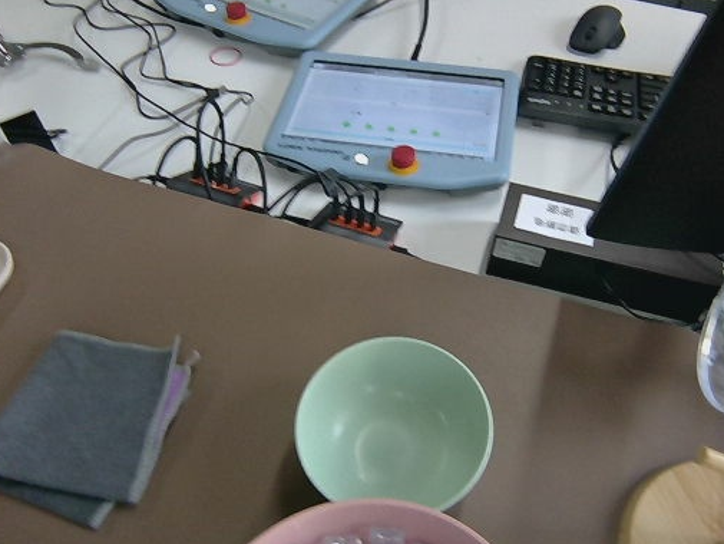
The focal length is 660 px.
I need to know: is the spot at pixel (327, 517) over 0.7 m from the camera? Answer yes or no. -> no
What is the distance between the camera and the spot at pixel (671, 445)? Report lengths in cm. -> 49.8 cm
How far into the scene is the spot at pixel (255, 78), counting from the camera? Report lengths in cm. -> 92.7 cm
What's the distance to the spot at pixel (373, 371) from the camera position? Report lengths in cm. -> 49.6 cm
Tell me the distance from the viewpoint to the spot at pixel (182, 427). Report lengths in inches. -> 20.2 in
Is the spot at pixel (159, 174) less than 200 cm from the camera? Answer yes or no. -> yes
